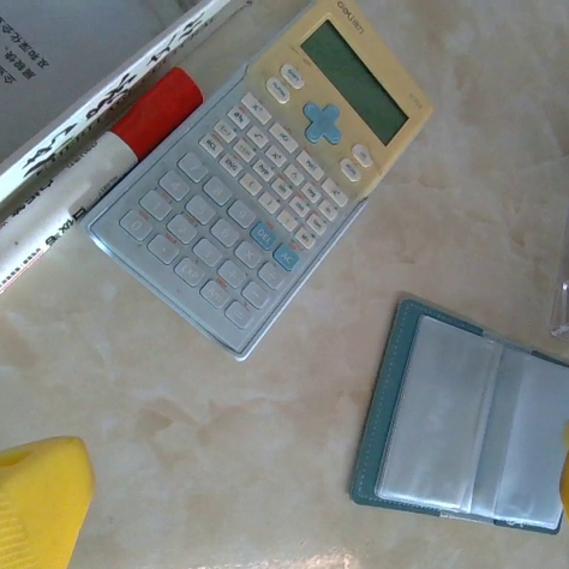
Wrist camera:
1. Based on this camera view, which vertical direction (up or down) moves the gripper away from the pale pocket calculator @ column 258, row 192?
Down
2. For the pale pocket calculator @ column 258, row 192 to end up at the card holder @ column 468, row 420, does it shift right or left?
Right
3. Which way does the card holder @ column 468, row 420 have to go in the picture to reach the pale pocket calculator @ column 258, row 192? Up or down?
Up
